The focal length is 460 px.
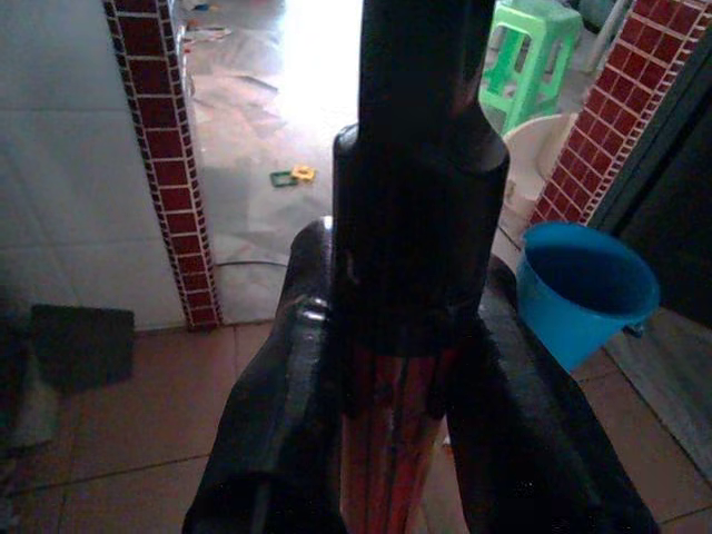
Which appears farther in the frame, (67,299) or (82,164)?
(67,299)

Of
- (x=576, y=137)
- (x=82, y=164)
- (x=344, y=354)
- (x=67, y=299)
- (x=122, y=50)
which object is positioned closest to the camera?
(x=344, y=354)

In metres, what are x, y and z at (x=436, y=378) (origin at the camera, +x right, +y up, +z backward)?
(0.012, -0.019, -0.074)

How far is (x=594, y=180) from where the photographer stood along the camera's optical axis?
3.523 feet

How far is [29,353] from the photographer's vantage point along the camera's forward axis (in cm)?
82.8

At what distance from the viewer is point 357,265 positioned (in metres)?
0.063

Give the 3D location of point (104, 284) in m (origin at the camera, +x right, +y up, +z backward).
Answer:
(-0.492, -0.036, -0.867)

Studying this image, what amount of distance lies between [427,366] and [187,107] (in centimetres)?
72.7

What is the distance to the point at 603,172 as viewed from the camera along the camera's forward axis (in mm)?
1048

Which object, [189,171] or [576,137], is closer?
[189,171]

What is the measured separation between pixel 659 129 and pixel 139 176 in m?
1.033

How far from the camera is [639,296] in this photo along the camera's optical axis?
0.926 meters

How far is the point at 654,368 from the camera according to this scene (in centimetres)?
105.8

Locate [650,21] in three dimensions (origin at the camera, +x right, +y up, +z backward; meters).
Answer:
(0.581, 0.488, -0.911)

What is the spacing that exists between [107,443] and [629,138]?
1208 mm

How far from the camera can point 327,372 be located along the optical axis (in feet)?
0.208

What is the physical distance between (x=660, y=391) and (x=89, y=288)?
4.022ft

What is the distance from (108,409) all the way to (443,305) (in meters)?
0.970

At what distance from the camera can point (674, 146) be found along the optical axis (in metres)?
1.004

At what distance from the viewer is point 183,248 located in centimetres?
83.2

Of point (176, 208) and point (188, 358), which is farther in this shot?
point (188, 358)

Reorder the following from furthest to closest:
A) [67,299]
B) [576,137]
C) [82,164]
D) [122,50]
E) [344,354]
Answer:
[576,137], [67,299], [82,164], [122,50], [344,354]

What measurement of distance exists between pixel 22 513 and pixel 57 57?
703mm
